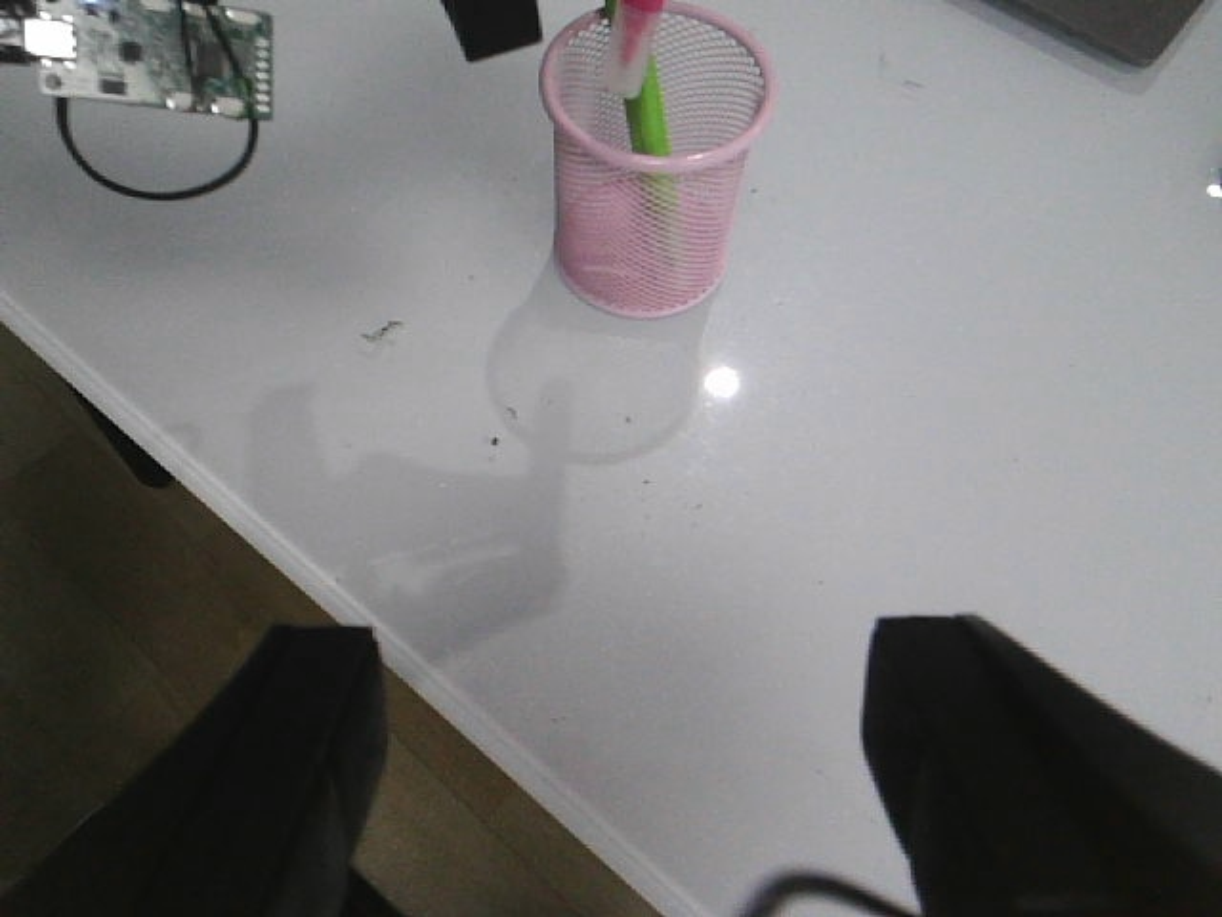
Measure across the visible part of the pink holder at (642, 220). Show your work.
True size: about 7.4 cm
Opposite edges: (556, 169), (748, 151)
Size in the image = sqrt((748 - 556)^2 + (169 - 151)^2) = 193 px
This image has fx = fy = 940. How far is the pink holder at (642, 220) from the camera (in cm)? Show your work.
Depth = focal length * true size / size in the image = 940 * 7.4 / 193 = 36.0 cm
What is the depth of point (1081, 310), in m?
0.434
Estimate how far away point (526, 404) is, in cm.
40.1
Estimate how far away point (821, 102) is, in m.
0.491
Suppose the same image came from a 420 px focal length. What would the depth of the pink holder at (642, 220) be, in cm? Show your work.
Depth = focal length * true size / size in the image = 420 * 7.4 / 193 = 16.1 cm
